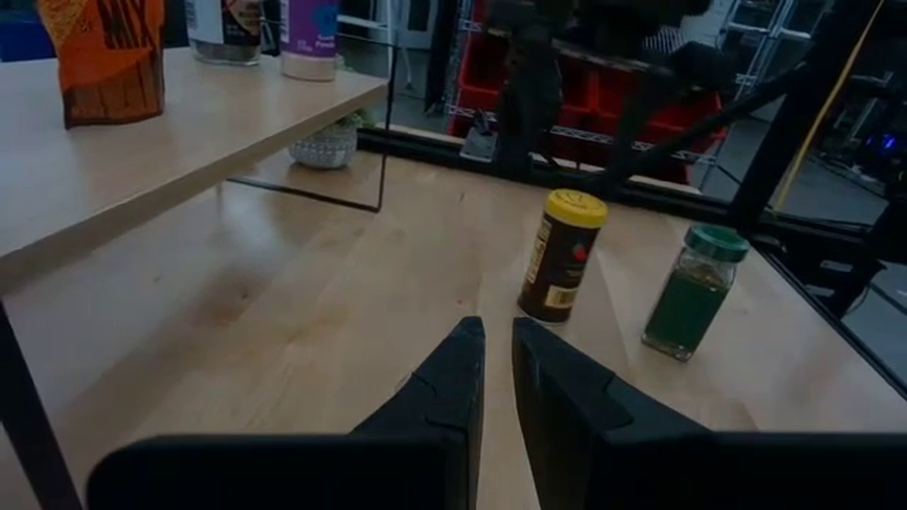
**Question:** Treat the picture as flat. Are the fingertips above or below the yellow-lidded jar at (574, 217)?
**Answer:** below

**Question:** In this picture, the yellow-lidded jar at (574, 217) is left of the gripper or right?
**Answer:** right

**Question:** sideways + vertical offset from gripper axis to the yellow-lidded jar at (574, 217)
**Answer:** 0.079m right, 0.034m down

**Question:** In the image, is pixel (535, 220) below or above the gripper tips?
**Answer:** above

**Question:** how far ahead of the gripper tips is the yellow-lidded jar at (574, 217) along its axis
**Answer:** 0.244m

